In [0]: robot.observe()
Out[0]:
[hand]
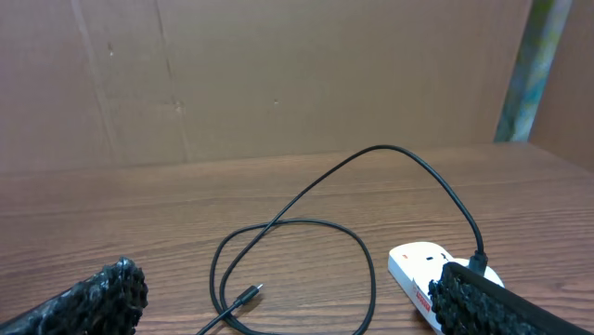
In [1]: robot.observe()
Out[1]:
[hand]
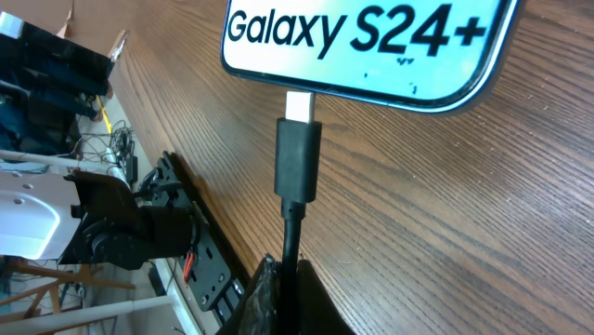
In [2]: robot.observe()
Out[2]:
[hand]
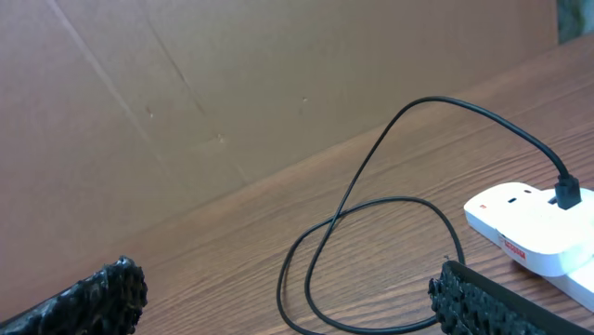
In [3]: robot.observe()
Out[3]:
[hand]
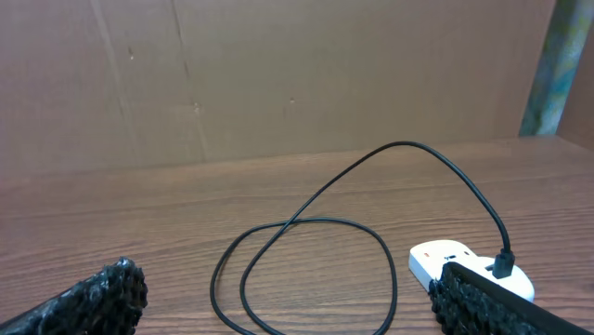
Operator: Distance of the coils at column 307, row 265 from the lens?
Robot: 0.352 metres
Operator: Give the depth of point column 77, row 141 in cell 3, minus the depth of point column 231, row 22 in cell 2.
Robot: 0.083 metres
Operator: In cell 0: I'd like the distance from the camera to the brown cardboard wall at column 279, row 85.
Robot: 0.585 metres
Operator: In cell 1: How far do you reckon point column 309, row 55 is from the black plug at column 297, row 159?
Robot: 0.028 metres
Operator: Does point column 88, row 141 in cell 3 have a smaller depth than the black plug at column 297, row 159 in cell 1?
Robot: No
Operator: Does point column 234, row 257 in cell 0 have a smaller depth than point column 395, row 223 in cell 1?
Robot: No
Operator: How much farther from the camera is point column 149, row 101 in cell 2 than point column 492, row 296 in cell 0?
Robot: 0.524 metres
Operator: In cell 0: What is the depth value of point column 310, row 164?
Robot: 0.598 metres
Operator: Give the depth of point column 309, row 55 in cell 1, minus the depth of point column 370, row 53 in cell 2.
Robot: -0.489 metres
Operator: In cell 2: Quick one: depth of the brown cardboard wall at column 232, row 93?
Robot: 0.591 metres
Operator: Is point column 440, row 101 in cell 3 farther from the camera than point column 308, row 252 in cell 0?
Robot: Yes
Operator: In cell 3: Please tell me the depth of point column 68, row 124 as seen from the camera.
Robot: 0.608 metres
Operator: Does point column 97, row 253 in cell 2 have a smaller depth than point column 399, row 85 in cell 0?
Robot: No
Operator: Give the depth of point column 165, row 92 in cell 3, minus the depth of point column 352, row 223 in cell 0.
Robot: 0.165 metres
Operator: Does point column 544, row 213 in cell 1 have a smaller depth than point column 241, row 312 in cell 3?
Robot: Yes
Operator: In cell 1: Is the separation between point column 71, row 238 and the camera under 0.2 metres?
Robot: No
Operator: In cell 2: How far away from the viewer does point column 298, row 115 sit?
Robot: 0.609 metres
